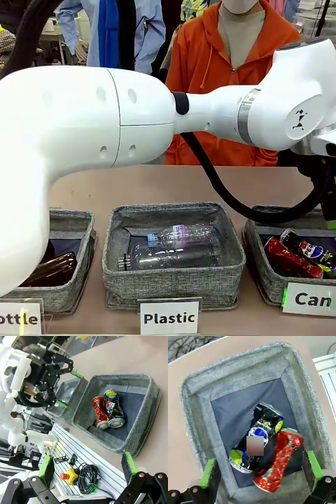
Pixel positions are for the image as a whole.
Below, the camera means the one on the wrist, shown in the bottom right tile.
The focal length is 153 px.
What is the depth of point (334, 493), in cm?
8.5
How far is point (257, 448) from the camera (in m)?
0.272
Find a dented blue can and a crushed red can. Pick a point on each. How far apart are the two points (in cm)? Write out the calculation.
Dented blue can: at (258, 439), depth ≈ 27.2 cm
Crushed red can: at (281, 458), depth ≈ 26.6 cm
Offset in the image plane ≈ 5.5 cm
Depth offset = 27.2 - 26.6 = 0.6 cm
Distance = sqrt(offset in the image plane^2 + depth offset^2) = sqrt(5.5^2 + 0.6^2) = 5.5 cm
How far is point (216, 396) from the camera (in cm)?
32.3
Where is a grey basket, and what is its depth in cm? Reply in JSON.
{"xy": [195, 421], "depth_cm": 27.9}
